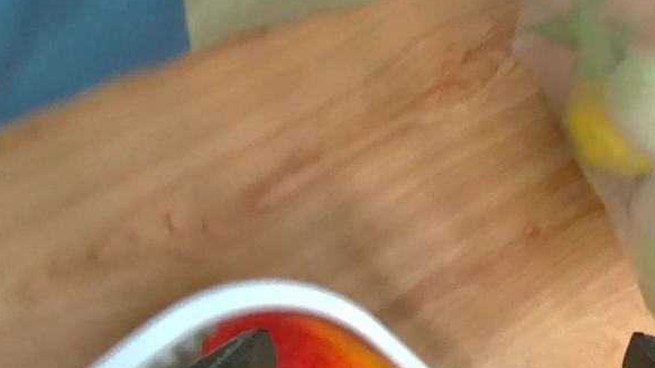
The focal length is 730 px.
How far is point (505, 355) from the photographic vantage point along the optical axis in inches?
16.57

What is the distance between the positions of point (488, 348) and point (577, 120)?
143mm

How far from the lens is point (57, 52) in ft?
1.050

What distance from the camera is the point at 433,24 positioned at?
442mm

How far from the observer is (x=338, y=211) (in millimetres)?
416

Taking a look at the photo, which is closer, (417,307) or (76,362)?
(76,362)

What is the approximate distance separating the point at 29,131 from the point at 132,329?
11.1 centimetres

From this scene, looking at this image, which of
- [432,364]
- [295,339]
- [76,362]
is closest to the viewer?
[295,339]

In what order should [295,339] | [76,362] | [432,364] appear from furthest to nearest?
[432,364] > [76,362] > [295,339]

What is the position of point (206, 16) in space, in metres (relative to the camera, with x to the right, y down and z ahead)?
(-0.051, -0.073, 0.342)

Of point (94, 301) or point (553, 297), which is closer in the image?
point (94, 301)

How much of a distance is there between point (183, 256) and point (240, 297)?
9.3 centimetres

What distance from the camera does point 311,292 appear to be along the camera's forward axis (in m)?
0.320

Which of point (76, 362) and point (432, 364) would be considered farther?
point (432, 364)

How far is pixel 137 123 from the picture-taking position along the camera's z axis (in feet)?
1.328

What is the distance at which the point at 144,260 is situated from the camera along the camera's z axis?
395 millimetres

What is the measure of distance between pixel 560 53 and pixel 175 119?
0.733 feet

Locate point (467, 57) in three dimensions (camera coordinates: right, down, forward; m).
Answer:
(0.086, -0.076, 0.443)

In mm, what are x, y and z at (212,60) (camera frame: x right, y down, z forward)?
(-59, -66, 416)

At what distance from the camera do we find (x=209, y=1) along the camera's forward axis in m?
0.336

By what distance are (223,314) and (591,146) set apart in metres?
0.219

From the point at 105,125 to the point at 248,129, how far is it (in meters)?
0.071

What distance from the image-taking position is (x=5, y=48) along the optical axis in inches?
12.12
